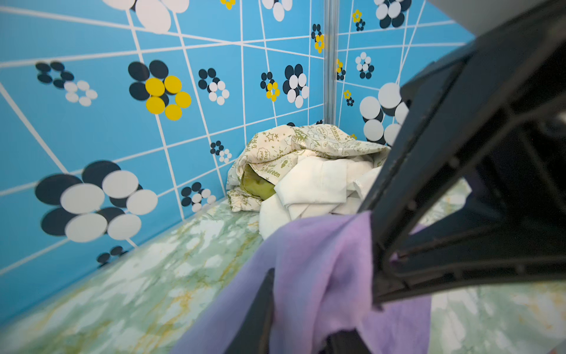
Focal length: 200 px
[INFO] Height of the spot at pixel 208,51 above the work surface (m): 0.329
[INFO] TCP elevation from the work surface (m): 0.244
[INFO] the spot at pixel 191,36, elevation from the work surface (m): 0.359
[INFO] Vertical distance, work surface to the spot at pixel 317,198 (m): 0.061
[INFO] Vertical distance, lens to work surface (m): 0.336
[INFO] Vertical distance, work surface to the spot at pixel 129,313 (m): 0.000
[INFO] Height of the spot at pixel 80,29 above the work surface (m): 0.371
